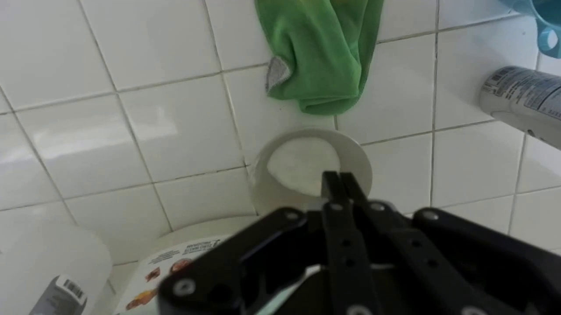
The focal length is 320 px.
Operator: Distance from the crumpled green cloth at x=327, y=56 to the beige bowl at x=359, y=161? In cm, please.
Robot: 10.9
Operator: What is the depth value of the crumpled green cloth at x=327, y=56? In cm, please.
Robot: 30.0
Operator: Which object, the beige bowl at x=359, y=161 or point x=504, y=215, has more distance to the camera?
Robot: point x=504, y=215
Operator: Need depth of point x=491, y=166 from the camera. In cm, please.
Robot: 39.7
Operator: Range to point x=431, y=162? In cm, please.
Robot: 39.1
